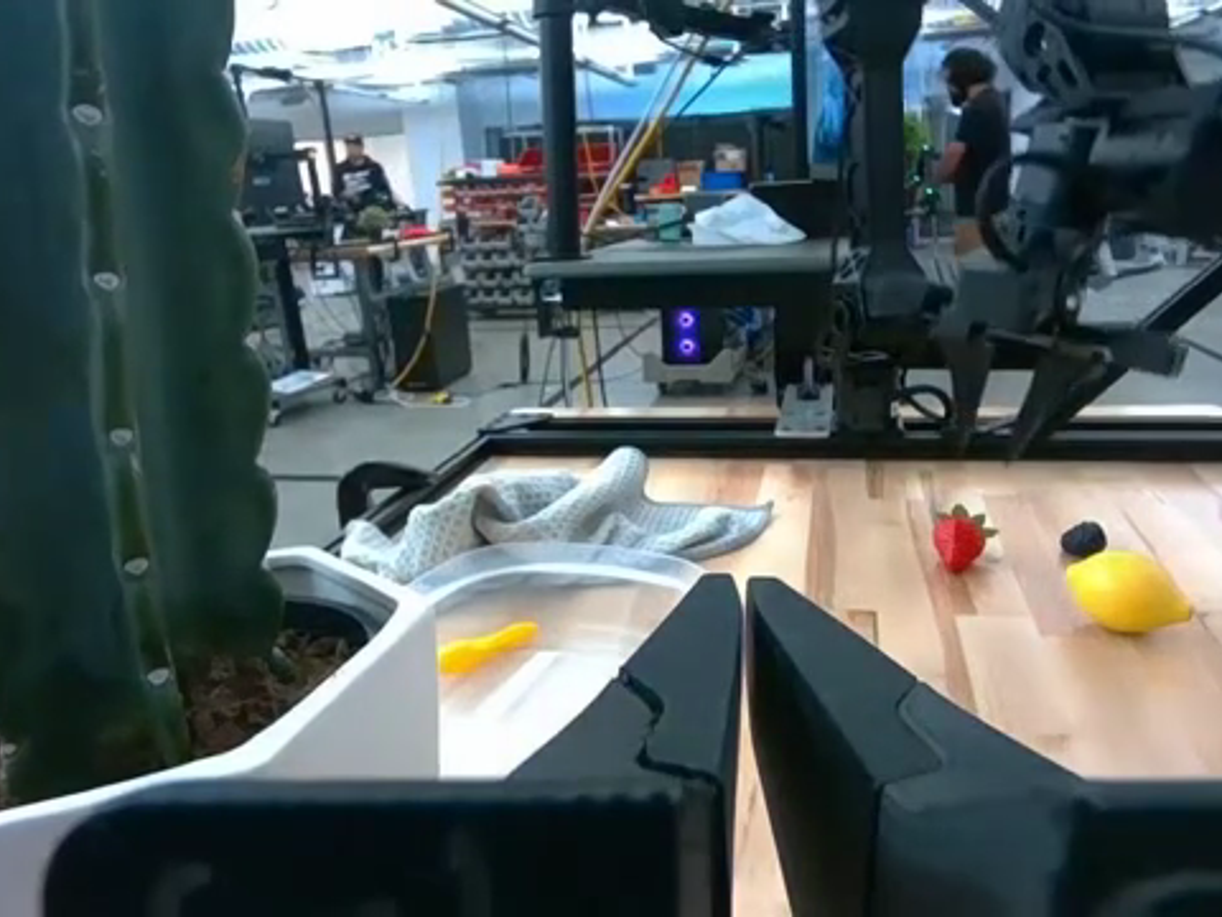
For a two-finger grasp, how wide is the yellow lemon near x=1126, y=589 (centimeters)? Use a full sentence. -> To fit around the yellow lemon near x=1126, y=589, the fingers should spread 5.2 centimeters.
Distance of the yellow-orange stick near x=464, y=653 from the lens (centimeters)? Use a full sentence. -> In this image, the depth of the yellow-orange stick near x=464, y=653 is roughly 47.9 centimeters.
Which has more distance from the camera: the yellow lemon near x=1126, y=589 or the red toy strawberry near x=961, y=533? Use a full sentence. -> From the camera's viewpoint, the farther of the red toy strawberry near x=961, y=533 and the yellow lemon near x=1126, y=589 is the red toy strawberry.
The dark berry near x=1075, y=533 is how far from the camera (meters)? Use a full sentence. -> The range from the camera to the dark berry near x=1075, y=533 is 0.583 meters.
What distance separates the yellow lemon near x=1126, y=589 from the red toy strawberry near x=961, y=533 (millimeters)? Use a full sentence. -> Going straight from the yellow lemon near x=1126, y=589 to the red toy strawberry near x=961, y=533 covers 119 millimeters.
